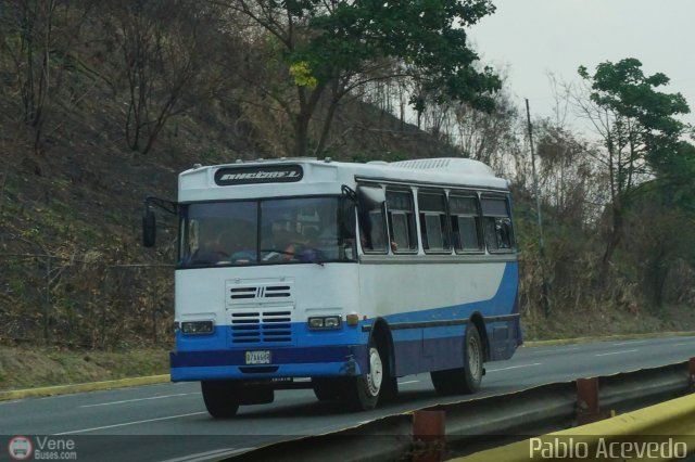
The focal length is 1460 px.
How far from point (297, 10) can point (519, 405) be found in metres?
28.3

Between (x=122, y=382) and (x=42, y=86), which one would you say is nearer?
(x=122, y=382)

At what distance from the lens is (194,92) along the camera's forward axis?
1679 inches

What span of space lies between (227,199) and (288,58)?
1858 cm

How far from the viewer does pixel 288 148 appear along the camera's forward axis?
51.8 m

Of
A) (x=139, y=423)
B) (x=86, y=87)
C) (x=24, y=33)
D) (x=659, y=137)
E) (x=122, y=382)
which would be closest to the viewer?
(x=139, y=423)

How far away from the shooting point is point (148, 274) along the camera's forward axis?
115 ft

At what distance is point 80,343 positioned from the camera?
3033 centimetres

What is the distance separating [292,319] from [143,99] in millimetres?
25080

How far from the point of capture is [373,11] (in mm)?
36156

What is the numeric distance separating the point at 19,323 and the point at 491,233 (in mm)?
11134

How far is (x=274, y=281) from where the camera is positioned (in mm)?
17891

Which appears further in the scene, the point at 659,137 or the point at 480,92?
the point at 659,137

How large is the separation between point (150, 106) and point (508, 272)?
23.7m

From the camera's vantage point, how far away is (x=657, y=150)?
65562 mm

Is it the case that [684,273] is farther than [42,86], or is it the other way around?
[684,273]

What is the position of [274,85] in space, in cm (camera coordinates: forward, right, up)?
(4531, -227, 452)

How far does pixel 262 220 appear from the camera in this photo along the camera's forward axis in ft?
59.6

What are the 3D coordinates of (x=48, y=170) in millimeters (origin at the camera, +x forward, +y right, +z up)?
(37781, -7718, 1555)

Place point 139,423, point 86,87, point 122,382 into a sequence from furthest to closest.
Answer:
1. point 86,87
2. point 122,382
3. point 139,423

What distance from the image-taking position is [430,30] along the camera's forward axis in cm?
3706

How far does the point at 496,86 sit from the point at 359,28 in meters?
3.93

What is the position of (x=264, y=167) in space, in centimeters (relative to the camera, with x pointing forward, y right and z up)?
(1830, -104, 79)
